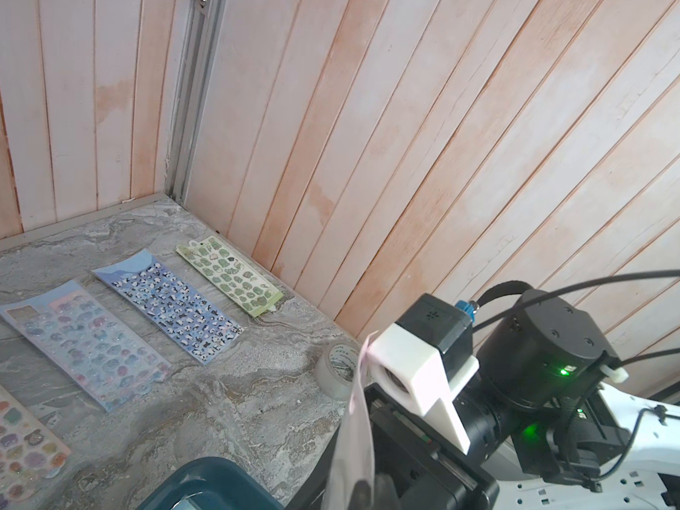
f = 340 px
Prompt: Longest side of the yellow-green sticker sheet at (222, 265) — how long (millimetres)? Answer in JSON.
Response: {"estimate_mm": 195}

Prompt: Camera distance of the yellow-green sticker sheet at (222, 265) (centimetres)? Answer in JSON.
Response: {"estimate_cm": 65.8}

